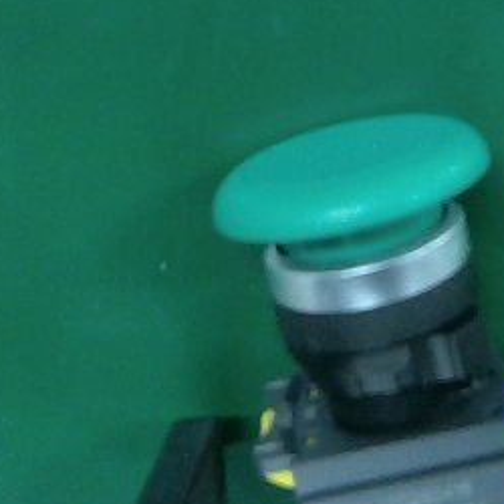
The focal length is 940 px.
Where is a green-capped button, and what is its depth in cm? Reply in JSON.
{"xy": [343, 194], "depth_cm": 12.8}
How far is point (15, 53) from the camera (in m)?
0.137
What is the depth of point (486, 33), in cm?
14.0
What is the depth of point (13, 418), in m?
0.144
